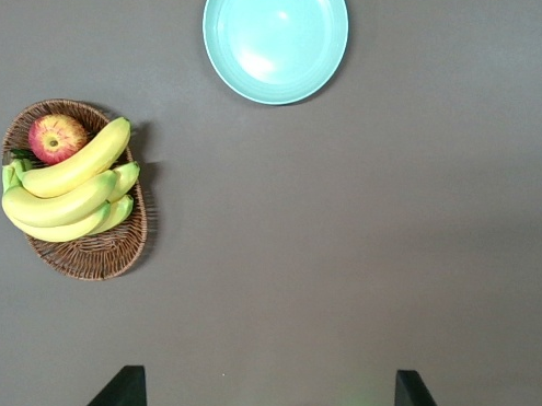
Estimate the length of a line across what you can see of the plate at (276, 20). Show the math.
Physical size ≈ 19.6 cm
Edges: (204, 35), (347, 35)
Apparent size = 347 - 204 = 143 px
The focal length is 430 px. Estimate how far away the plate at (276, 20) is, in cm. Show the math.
Distance = focal length * physical size / apparent size = 430 * 19.6 / 143 = 58.9 cm
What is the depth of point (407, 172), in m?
0.64
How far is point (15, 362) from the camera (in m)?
0.76
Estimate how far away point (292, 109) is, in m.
0.62
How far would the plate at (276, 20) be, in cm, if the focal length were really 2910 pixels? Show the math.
Distance = focal length * physical size / apparent size = 2910 * 19.6 / 143 = 398.9 cm
